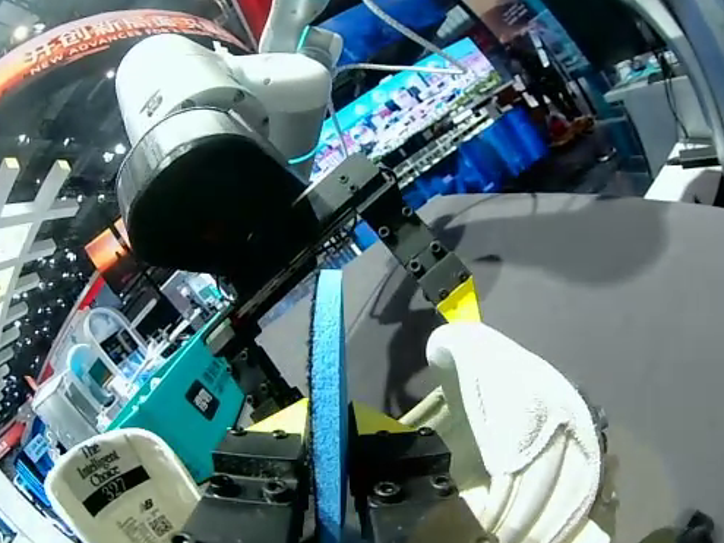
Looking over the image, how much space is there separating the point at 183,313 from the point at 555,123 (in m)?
6.542

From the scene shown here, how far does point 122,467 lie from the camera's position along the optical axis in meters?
0.080

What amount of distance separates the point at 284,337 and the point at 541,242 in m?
0.575

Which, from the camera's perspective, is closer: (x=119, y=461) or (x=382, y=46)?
(x=119, y=461)

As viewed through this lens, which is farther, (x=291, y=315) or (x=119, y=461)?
(x=291, y=315)

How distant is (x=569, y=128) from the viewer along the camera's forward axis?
252.1 centimetres

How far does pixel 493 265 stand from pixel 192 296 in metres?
6.096

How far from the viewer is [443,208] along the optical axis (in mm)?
720

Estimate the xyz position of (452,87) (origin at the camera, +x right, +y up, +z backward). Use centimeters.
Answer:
(76.9, 153.9, -217.7)

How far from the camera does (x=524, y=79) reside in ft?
8.360

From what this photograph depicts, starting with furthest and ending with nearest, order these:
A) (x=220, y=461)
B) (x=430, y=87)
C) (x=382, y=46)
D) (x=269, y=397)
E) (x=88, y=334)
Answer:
1. (x=88, y=334)
2. (x=430, y=87)
3. (x=382, y=46)
4. (x=269, y=397)
5. (x=220, y=461)

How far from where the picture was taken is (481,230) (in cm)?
46.2

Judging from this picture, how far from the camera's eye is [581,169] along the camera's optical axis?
6.519 feet

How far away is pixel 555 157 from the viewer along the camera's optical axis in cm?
257.7

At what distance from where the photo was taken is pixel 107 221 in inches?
189.84

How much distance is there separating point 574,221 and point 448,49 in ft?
8.491

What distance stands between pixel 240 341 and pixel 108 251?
6971 millimetres

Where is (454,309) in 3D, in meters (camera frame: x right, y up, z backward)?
(0.038, -0.015, -0.124)

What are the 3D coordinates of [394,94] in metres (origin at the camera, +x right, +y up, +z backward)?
(0.269, 1.403, -2.164)

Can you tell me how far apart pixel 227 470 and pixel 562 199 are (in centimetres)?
44.9

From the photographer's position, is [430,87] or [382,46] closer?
[382,46]

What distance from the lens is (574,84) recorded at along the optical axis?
6.151 ft

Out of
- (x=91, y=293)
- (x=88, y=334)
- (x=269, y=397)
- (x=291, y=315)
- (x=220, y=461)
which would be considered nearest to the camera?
(x=220, y=461)
